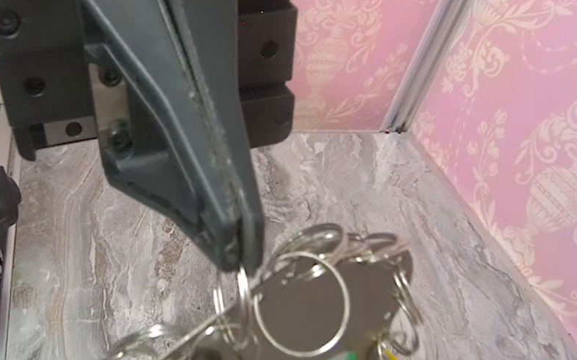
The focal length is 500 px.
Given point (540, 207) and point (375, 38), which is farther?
point (375, 38)

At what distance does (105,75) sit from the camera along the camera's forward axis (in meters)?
0.14

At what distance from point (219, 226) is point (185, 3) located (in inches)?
2.41

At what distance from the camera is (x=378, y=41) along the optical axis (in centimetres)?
93.9

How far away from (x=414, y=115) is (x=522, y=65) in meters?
0.26

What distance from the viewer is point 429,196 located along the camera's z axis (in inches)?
35.66

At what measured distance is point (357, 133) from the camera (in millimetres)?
980

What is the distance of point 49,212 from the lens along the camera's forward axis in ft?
2.07

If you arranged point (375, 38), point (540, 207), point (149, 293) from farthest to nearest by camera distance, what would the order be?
point (375, 38) > point (540, 207) > point (149, 293)

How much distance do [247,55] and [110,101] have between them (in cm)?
5.2

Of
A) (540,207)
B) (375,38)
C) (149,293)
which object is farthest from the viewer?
(375,38)

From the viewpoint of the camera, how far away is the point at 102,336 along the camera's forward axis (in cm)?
54.3

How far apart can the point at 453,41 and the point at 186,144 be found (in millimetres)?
939

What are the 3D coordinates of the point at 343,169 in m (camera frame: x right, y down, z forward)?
(0.087, -0.021, 0.889)

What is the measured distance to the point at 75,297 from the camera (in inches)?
22.20

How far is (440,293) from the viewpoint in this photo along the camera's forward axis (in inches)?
29.64

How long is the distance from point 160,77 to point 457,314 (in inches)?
27.40

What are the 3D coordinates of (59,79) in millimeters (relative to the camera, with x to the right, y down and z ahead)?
(-73, -30, 146)

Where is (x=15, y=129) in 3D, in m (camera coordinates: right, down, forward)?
(-0.092, -0.016, 0.154)

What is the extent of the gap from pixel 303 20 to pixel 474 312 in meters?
0.49

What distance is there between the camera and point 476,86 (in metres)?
0.92

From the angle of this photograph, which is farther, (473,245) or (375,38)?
(375,38)
